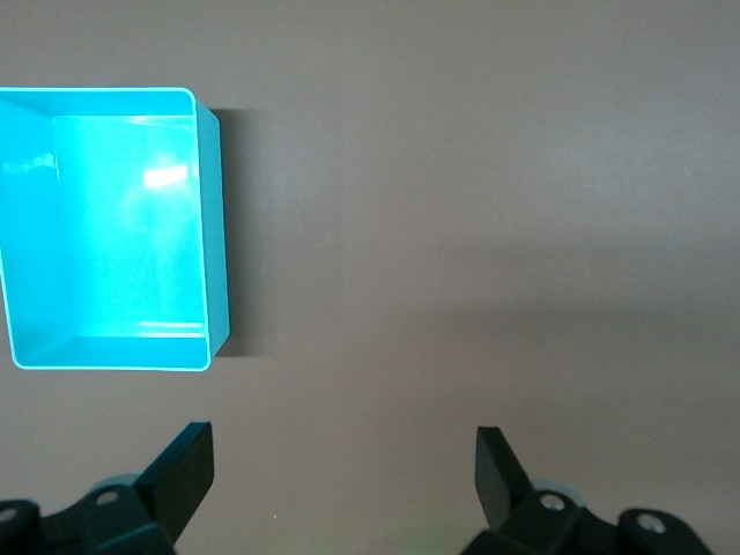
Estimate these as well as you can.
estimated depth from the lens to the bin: 0.537 metres
